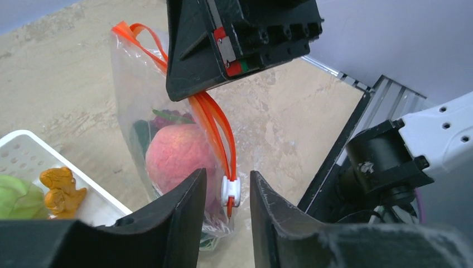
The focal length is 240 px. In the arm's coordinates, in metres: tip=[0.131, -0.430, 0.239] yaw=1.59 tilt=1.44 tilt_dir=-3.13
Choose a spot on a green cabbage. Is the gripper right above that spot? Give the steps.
Green cabbage: at (22, 195)
Where the gripper would land: (227, 188)
Offset right in the image ≈ -0.239 m
Offset up in the image ≈ 0.035 m, ignoring height (the point only appears below the landing spot because of the viewpoint)
Image right, in the arm's axes = (cos(yaw), sin(yaw)) = (cos(1.59), sin(1.59)) = (-0.019, 1.000)
Image up, in the arm's axes = (-sin(yaw), cos(yaw)) = (-1.000, -0.019)
Move = offset right × image right + offset up × image up = -0.239 × (-0.019, 1.000) + 0.035 × (-1.000, -0.019) = (-0.030, -0.240) m
New position = tip + move = (0.131, -0.430) + (-0.030, -0.240) = (0.101, -0.670) m
Distance to move = √((-0.030)² + (-0.240)²) = 0.242 m
Lined up (within 0.02 m)? 0.242 ≥ 0.02, so no
